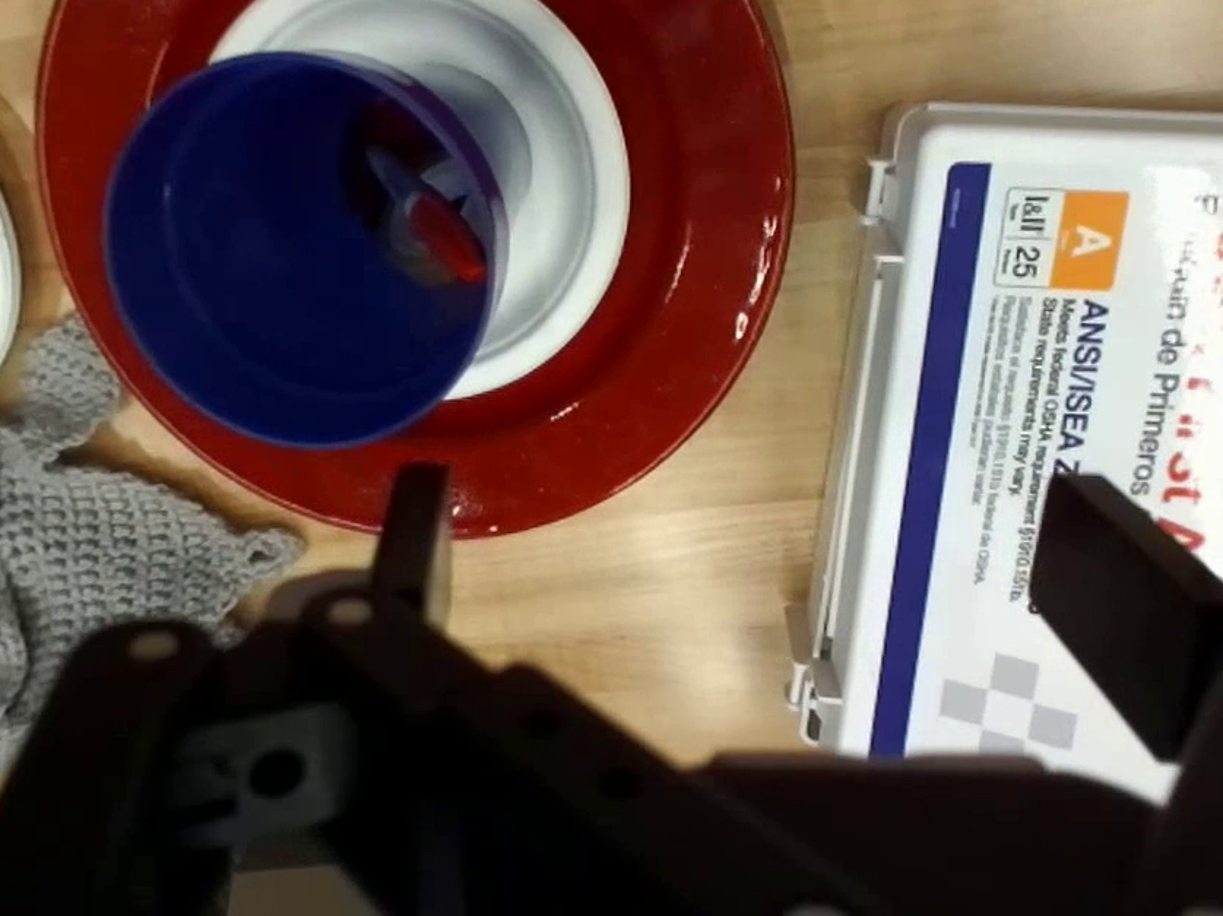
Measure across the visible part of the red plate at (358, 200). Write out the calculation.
Physical span ≈ 25.3 cm
Edge pixels: (46, 200), (791, 200)
Span in the image = 791 − 46 = 745 px
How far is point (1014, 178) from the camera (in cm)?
29.1
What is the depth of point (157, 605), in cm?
42.5
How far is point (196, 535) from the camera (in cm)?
42.2
